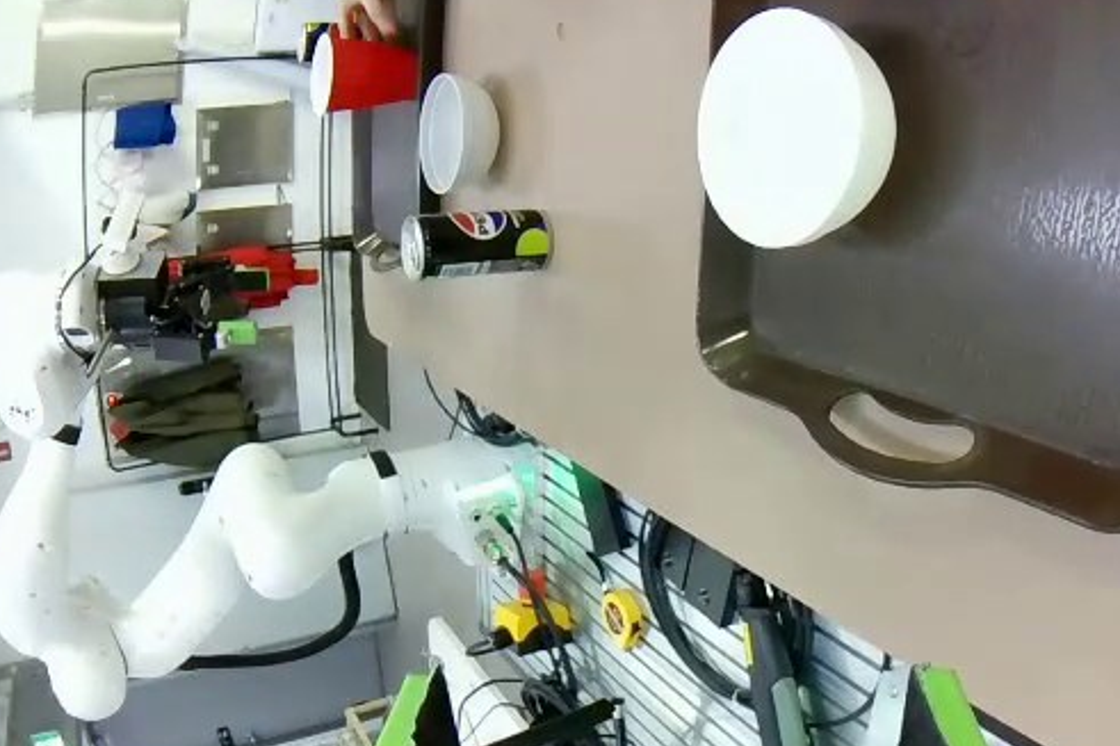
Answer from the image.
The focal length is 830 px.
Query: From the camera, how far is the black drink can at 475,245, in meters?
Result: Around 0.622 m.
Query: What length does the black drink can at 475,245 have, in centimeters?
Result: 12.3 cm end to end.
